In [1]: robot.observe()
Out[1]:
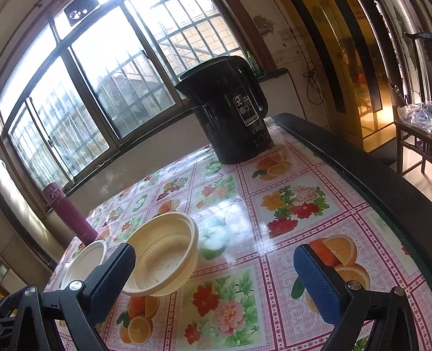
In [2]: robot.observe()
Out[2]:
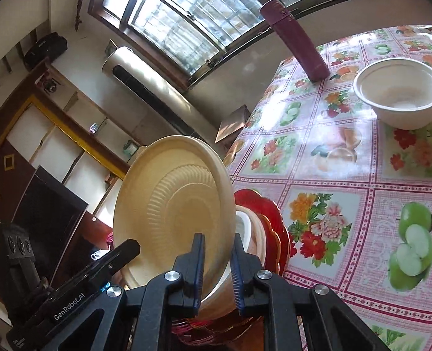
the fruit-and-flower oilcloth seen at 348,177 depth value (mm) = 194
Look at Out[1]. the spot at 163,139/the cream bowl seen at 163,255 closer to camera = cream bowl seen at 163,255
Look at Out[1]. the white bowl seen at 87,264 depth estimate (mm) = 308
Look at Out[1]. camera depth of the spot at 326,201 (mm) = 223
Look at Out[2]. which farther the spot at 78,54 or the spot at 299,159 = spot at 78,54
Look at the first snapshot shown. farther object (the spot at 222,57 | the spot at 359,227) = spot at 222,57
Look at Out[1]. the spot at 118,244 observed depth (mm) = 386
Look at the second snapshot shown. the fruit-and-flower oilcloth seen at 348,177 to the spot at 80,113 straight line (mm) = 2213
